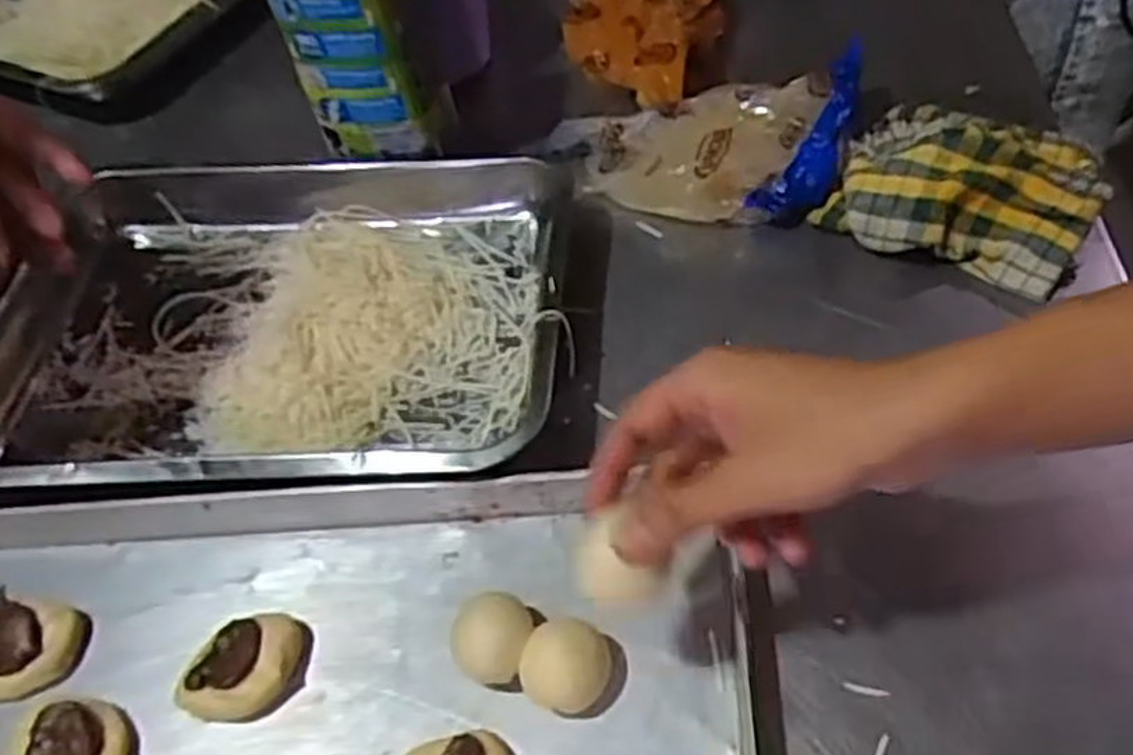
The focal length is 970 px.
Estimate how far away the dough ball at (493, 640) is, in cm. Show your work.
Endpoints: (494, 591), (494, 688)
Physical span ≈ 4.7 cm
Span in pixels = 688 - 591 = 97 px
Distance from the camera = focal length × physical span / span in pixels = 970 × 4.7 / 97 = 47.0 cm
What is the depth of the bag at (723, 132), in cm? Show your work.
Endpoints: (549, 154), (863, 68)
Physical span ≈ 22.0 cm
Span in pixels = √((863 - 549)² + (154 - 68)²) = 326 px
Distance from the camera = focal length × physical span / span in pixels = 970 × 22.0 / 326 = 65.5 cm
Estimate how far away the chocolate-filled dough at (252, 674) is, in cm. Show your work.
Endpoints: (182, 675), (306, 674)
Physical span ≈ 6.0 cm
Span in pixels = √((306 - 182)² + (675 - 674)²) = 124 px
Distance from the camera = focal length × physical span / span in pixels = 970 × 6.0 / 124 = 46.9 cm
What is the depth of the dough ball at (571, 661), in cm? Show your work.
Endpoints: (566, 616), (566, 718)
Physical span ≈ 4.8 cm
Span in pixels = 718 - 616 = 102 px
Distance from the camera = focal length × physical span / span in pixels = 970 × 4.8 / 102 = 45.6 cm
